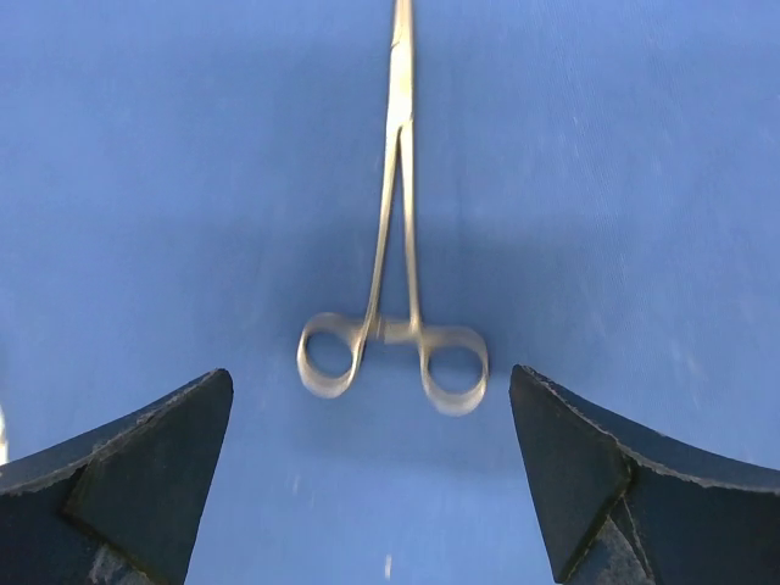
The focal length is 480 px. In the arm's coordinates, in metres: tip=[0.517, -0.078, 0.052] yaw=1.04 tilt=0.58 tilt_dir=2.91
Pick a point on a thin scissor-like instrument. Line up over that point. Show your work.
Thin scissor-like instrument: pixel (429, 338)
Spot straight below the gripper: (388, 341)
Gap right in the picture ≈ 0.015 m
Gap up in the picture ≈ 0.002 m
Picture right, in the arm's axes = (cos(yaw), sin(yaw)) = (cos(1.04), sin(1.04)) = (0.506, 0.862)
Picture up, in the arm's axes = (-sin(yaw), cos(yaw)) = (-0.862, 0.506)
Move = gap right × picture right + gap up × picture up = 0.015 × (0.506, 0.862) + 0.002 × (-0.862, 0.506) = (0.006, 0.014) m
Goal = tip + move = (0.517, -0.078) + (0.006, 0.014) = (0.523, -0.064) m
Length of the move = √(0.006² + 0.014²) = 0.015 m
Already lined up (within 0.02 m)? 0.015 < 0.02, so yes
